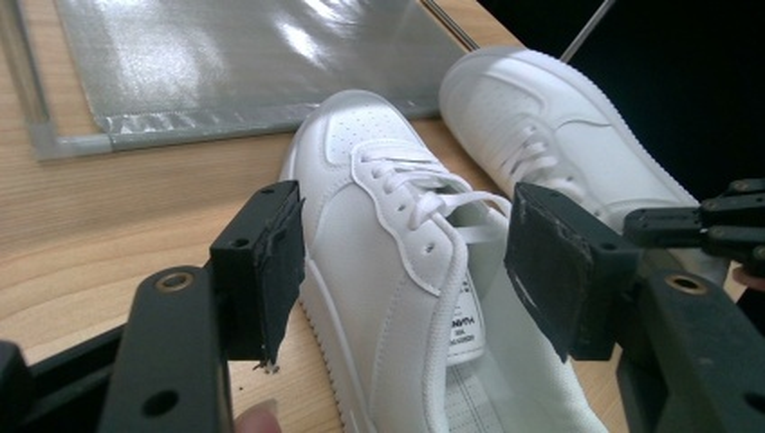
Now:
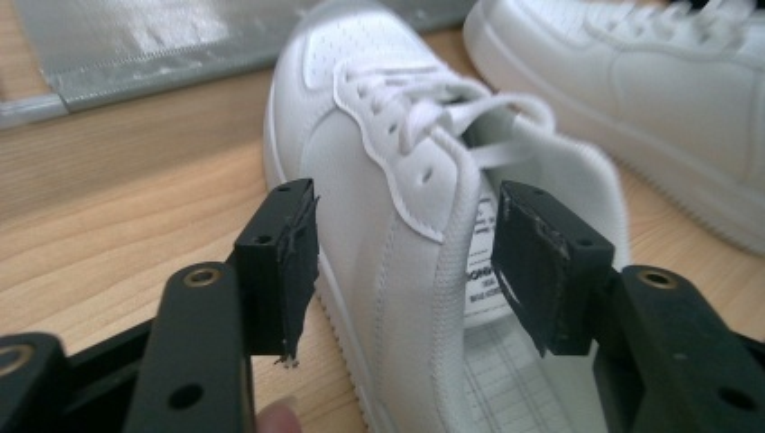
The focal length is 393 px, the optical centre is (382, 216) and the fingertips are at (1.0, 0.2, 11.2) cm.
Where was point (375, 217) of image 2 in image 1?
[385, 273]
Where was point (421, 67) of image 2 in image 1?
[420, 160]
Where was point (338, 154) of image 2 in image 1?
[353, 219]
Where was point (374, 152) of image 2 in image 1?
[386, 223]
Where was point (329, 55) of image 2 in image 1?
[347, 138]
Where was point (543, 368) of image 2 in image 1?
[495, 407]
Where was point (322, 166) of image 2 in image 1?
[338, 227]
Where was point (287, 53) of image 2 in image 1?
[310, 130]
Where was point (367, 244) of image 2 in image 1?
[376, 293]
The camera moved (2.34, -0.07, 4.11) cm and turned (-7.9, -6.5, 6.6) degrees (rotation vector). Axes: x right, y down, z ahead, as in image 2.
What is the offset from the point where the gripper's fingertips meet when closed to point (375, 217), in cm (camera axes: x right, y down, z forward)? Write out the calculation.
Same point in image 1: (385, 273)
Lens distortion: small
With the camera's turn undone = (385, 273) rotated by (7.9, 6.5, -6.6) degrees = (433, 215)
Shift in x = 433 − 375 = 58 px
Pixels from centre = 433 − 382 = 51 px
Depth = (focal length × move right − pixels from centre × move ahead) / shift = (393 × 2.34 − 51 × 4.11) / 58 = (919.62 − 209.61) / 58 = 710.01 / 58 = 12.2 cm
Right of the camera = (x − centre x) × depth / focal length = (375 − 382) × 12.2 / 393 = -0.2 cm
Down from the camera = (y − centre y) × depth / focal length = (217 − 216) × 12.2 / 393 = 0.0 cm
Offset = (right, down, depth) − fingertips = (-0.2, 0.0, 12.2) − (1.0, 0.2, 11.2) = (-1.2, -0.2, 1.0) cm
Between the fingers? maybe
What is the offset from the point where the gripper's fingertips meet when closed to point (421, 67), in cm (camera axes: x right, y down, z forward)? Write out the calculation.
Same point in image 1: (420, 160)
Lens distortion: small
With the camera's turn undone = (420, 160) rotated by (7.9, 6.5, -6.6) degrees = (457, 95)
Shift in x = 457 − 421 = 36 px
Pixels from centre = 457 − 382 = 75 px
Depth = (focal length × move right − pixels from centre × move ahead) / shift = (393 × 2.34 − 75 × 4.11) / 36 = (919.62 − 308.25) / 36 = 611.37 / 36 = 17.0 cm
Right of the camera = (x − centre x) × depth / focal length = (421 − 382) × 17.0 / 393 = 1.7 cm
Down from the camera = (y − centre y) × depth / focal length = (67 − 216) × 17.0 / 393 = -6.4 cm
Offset = (right, down, depth) − fingertips = (1.7, -6.4, 17.0) − (1.0, 0.2, 11.2) = (0.7, -6.6, 5.8) cm
Between the fingers? no
